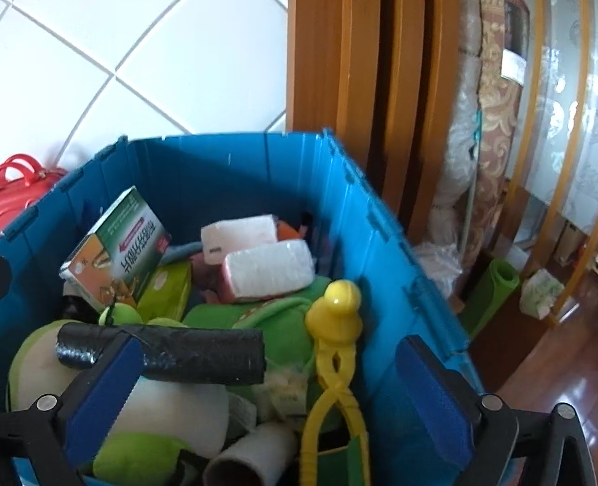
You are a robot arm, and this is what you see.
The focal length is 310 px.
The z-distance from the camera to the rolled carpet at [500, 106] is 0.772 m.
The distance from the camera to the black wrapped roll at [176, 355] is 0.165 m.
Seen from the camera, the spot at [64, 218] lies at a depth of 0.304 m.
From the viewpoint of this photo, the blue container at [380, 226] is 0.264 m away.
In this photo, of the spot at [80, 162] and the spot at [490, 85], the more distant one is the spot at [490, 85].
A straight line from the blue container at [380, 226] to the spot at [80, 162] would be 0.770 m long.
